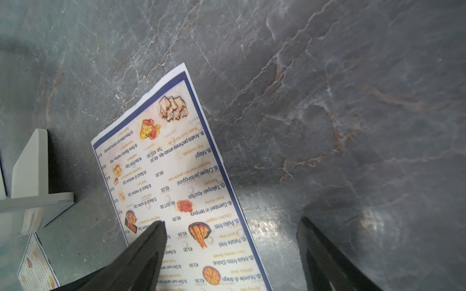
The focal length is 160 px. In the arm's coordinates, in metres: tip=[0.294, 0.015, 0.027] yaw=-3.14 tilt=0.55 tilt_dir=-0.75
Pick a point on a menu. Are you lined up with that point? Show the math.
Menu: at (161, 163)
Going straight down, the gripper lands at: (242, 216)
Offset right in the image ≈ -0.074 m
Offset up in the image ≈ 0.028 m
Image right, in the arm's axes = (cos(yaw), sin(yaw)) = (cos(-3.14), sin(-3.14)) = (-1.000, -0.002)
Image up, in the arm's axes = (-sin(yaw), cos(yaw)) = (0.002, -1.000)
Move = offset right · image right + offset up · image up = -0.074 · (-1.000, -0.002) + 0.028 · (0.002, -1.000) = (0.074, -0.028) m
New position = tip + move = (0.294, 0.015) + (0.074, -0.028) = (0.368, -0.013) m
Distance to move = √(0.074² + (-0.028)²) = 0.079 m
Lined up (within 0.02 m)? 0.079 ≥ 0.02, so no
